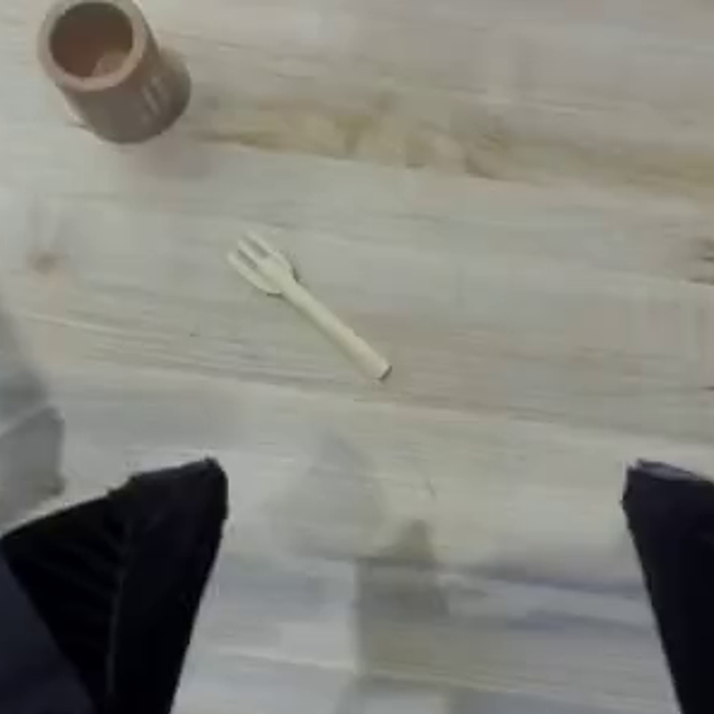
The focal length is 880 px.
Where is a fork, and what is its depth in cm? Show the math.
Position in the image: (258, 260)
Opposite edges: (238, 245), (391, 367)
Span in the image = √((391 − 238)² + (367 − 245)²) = 196 px
True span ≈ 11.1 cm
Depth = focal length × true span / span in the image = 880 × 11.1 / 196 = 49.8 cm
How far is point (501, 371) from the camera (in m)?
0.490
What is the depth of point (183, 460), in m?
0.480
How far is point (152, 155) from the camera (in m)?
0.508
